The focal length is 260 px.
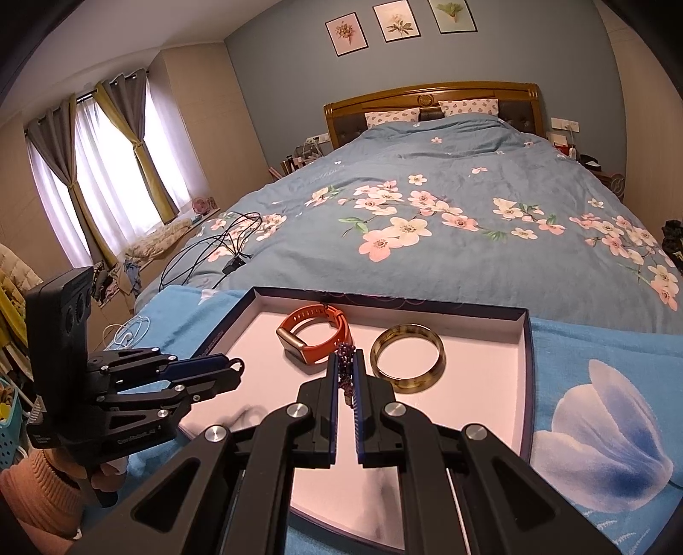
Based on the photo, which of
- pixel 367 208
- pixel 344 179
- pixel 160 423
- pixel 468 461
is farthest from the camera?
pixel 344 179

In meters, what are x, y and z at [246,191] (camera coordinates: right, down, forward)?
(-1.024, -1.103, 2.497)

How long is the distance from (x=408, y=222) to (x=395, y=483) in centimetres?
47.1

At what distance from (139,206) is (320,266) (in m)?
2.43

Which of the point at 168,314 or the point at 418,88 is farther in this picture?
the point at 418,88

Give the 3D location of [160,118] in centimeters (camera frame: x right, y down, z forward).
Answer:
(-182.2, -176.9, 167.3)

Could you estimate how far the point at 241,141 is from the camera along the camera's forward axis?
2.28 metres

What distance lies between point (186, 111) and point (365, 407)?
2.77 metres

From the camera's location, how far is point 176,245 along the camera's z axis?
6.234 ft

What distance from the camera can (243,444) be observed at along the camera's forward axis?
6.4cm

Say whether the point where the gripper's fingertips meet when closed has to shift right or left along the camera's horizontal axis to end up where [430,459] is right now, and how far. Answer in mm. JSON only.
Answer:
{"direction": "right", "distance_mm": 20}

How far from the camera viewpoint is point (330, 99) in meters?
1.87

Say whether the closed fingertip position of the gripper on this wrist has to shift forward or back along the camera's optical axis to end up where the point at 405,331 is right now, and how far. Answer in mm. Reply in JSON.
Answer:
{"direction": "forward", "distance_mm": 101}

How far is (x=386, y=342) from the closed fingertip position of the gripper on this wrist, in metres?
0.11

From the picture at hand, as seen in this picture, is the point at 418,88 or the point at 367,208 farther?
the point at 418,88

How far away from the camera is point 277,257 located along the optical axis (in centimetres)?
54.4

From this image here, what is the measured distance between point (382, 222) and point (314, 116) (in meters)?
2.20

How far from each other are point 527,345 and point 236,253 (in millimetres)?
800

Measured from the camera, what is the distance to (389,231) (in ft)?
1.62

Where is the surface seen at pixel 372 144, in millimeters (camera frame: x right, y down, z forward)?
(181, -933, 1419)

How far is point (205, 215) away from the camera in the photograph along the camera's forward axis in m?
2.19

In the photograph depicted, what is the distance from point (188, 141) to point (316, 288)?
7.836ft

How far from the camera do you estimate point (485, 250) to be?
1.328 feet

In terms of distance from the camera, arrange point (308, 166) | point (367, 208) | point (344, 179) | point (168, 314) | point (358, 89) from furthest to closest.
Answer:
point (358, 89) > point (308, 166) > point (344, 179) > point (367, 208) > point (168, 314)

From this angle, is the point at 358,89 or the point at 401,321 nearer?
the point at 401,321

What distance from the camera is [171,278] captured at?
808 millimetres

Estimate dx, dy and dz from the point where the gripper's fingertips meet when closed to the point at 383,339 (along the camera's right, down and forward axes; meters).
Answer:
(0.034, 0.002, 0.098)
